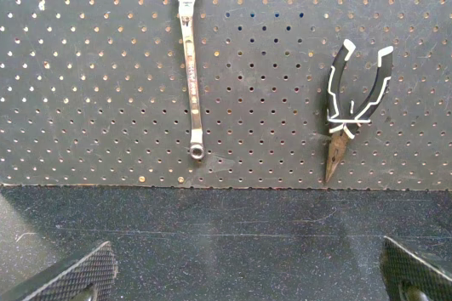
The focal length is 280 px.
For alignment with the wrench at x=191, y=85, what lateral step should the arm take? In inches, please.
left: 2.8 in

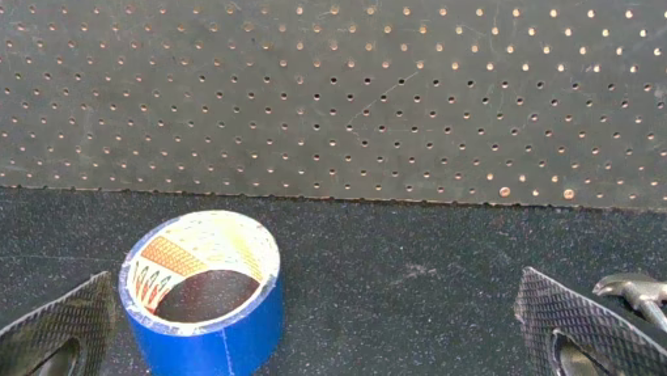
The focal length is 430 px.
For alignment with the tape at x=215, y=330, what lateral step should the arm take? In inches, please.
left: 2.0 in

